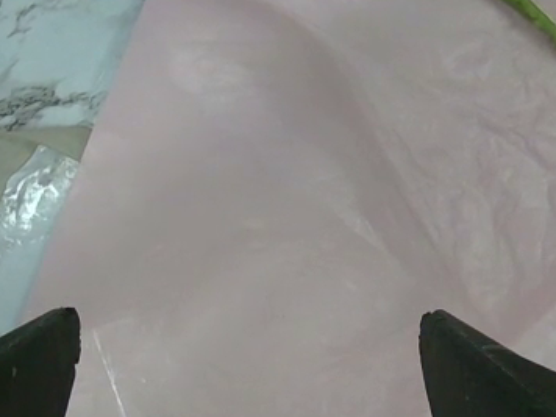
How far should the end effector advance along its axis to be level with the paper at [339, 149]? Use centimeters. 15.7
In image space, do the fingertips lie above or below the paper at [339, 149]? below
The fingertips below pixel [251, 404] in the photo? no
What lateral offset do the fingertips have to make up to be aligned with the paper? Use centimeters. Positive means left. -4.1
